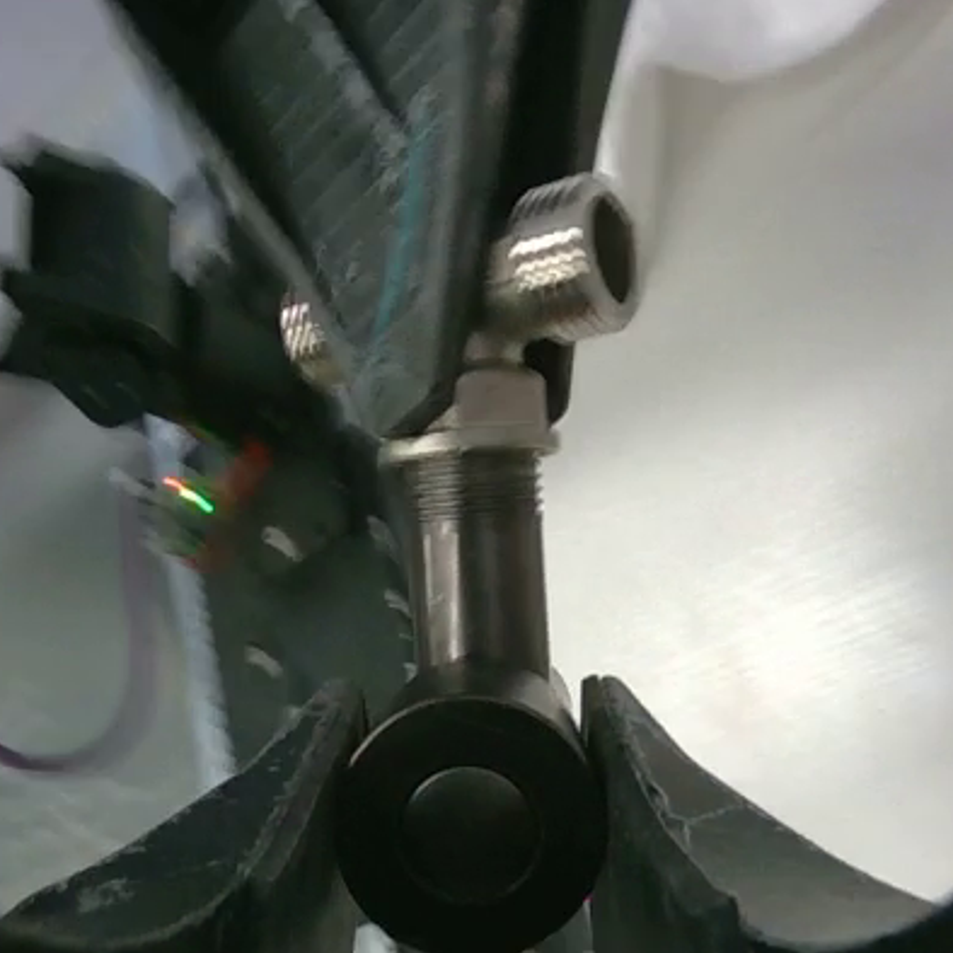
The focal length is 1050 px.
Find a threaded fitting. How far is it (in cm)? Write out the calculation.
Pixel: (559, 264)
Endpoints: (563, 180), (563, 342)
Apparent size = 342 − 180 = 162 px
True size ≈ 2.0 cm
Distance from the camera = focal length × true size ÷ apparent size = 1050 × 2.0 ÷ 162 = 13.0 cm
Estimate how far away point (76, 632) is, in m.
0.562
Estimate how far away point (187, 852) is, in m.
0.086
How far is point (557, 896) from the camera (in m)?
0.073
